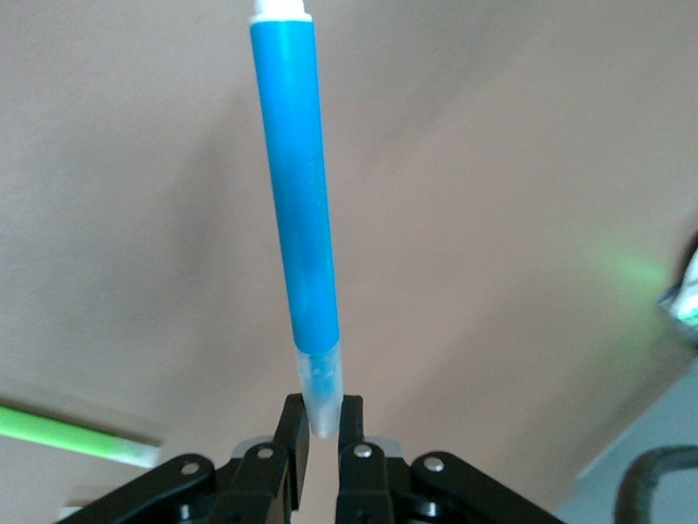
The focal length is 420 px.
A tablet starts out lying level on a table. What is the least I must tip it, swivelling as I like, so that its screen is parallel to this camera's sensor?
33 deg
